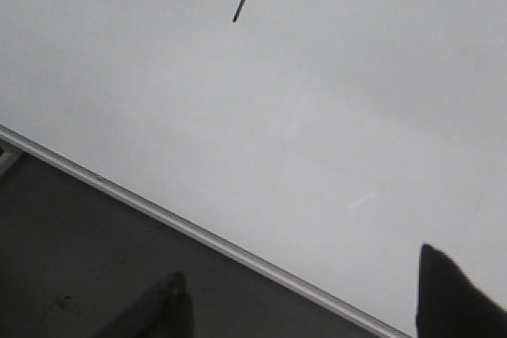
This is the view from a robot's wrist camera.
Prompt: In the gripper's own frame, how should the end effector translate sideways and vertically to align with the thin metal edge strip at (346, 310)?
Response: The in-plane displacement from the gripper axis to the thin metal edge strip at (346, 310) amounts to 1.6in right and 8.7in down.

